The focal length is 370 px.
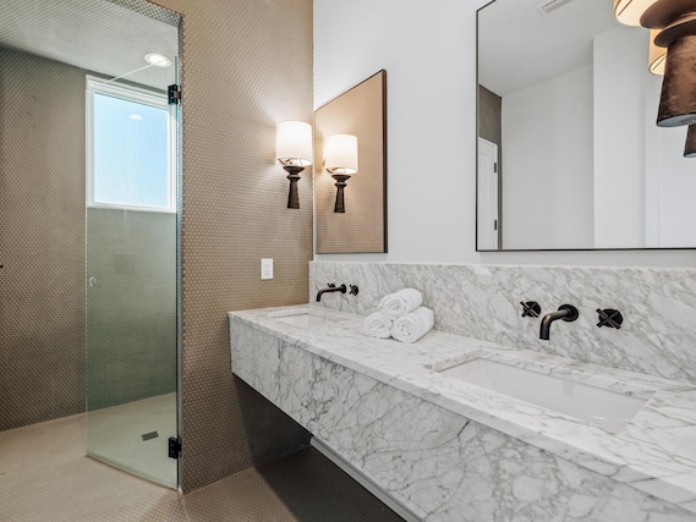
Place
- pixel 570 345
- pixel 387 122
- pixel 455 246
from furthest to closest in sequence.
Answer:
pixel 387 122
pixel 455 246
pixel 570 345

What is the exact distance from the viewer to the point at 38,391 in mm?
2360

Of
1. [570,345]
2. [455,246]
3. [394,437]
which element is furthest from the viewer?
[455,246]

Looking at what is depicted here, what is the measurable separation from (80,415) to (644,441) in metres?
3.12

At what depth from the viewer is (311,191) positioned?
7.30 feet

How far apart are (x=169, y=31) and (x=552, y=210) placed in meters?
1.93

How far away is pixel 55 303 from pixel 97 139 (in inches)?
45.0

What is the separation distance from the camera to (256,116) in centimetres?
199

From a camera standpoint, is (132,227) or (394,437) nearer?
(394,437)

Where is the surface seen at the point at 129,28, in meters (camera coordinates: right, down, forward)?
(-1.19, -1.26, 1.95)

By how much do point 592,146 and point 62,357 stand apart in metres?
3.16

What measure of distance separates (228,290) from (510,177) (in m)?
1.40

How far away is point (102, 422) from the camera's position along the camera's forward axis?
2073 millimetres

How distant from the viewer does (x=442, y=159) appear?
5.15 ft

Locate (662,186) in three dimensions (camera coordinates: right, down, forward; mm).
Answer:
(832, -198, 1025)

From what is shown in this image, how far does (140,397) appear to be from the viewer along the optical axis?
6.79 feet

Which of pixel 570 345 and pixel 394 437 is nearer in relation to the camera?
pixel 394 437

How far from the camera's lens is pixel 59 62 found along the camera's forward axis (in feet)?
7.83

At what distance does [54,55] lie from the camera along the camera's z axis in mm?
2315

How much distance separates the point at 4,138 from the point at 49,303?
108cm

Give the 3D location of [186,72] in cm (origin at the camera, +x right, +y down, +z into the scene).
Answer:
(-78, -91, 175)

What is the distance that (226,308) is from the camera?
6.23 ft
